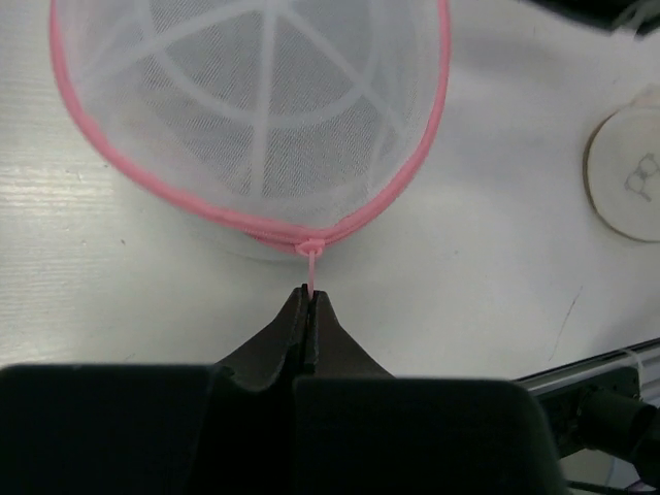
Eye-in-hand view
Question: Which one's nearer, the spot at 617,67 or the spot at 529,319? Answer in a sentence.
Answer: The spot at 529,319 sits closer.

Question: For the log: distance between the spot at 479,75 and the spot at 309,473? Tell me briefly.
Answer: ~44.6 centimetres

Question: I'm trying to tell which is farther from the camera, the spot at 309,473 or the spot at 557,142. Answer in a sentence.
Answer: The spot at 557,142 is the more distant one.

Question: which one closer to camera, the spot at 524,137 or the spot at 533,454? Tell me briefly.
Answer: The spot at 533,454, by the look of it.

